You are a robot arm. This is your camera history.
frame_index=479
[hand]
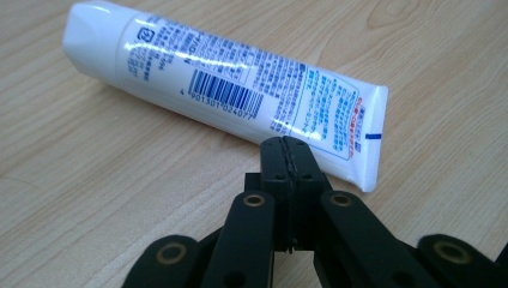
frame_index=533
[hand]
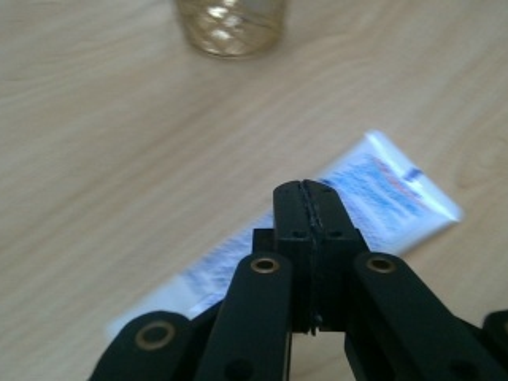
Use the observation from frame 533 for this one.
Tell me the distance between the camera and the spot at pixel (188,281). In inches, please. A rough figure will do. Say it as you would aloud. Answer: six inches
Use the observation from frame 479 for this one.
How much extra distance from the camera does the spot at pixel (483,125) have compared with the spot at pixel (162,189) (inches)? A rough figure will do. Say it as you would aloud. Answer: one inch
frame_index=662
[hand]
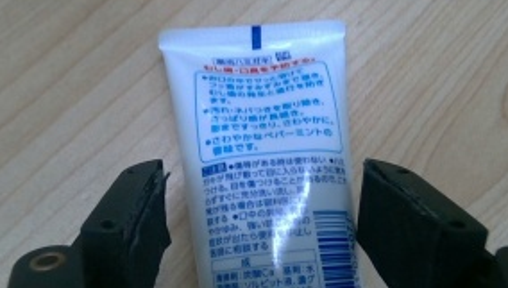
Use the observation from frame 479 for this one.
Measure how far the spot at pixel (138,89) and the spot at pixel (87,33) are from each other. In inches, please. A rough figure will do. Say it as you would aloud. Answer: one inch
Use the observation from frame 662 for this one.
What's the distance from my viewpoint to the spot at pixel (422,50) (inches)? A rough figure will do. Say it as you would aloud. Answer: six inches
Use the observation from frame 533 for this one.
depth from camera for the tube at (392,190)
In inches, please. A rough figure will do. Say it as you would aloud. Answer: seven inches
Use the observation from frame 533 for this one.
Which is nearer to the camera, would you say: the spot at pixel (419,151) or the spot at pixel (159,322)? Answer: the spot at pixel (159,322)
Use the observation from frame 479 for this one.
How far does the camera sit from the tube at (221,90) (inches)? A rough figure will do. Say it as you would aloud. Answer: four inches
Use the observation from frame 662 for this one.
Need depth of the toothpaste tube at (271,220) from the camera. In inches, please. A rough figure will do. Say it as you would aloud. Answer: four inches
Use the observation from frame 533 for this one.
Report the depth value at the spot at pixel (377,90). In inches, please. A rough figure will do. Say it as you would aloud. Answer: eight inches
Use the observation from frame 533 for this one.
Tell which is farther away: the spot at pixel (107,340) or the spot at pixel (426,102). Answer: the spot at pixel (426,102)
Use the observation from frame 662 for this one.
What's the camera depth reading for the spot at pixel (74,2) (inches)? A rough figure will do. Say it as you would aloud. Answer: five inches
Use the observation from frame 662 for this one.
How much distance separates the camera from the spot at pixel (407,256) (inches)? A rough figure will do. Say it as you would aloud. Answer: three inches
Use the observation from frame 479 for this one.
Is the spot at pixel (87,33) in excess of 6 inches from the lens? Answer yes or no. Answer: no
